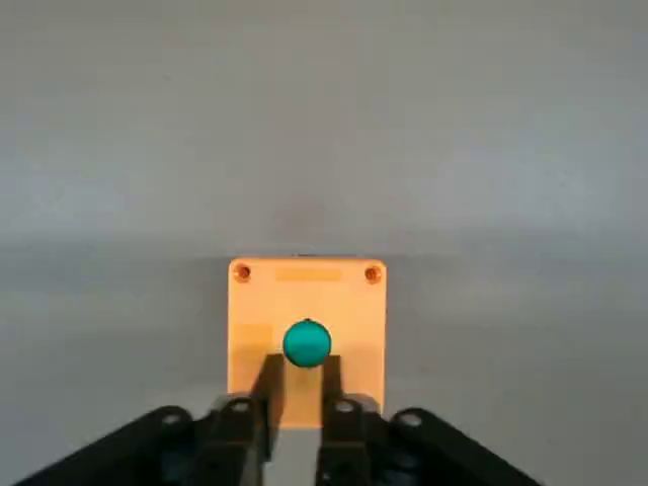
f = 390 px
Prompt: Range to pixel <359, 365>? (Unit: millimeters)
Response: About 178 mm

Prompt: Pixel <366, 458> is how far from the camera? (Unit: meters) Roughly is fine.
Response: About 0.08 m

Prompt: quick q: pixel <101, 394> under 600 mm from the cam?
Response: Yes

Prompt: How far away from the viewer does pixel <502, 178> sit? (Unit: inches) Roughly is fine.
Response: About 10 in

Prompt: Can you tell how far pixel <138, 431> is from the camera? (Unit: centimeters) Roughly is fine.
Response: About 10 cm

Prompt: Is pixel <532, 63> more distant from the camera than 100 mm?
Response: Yes

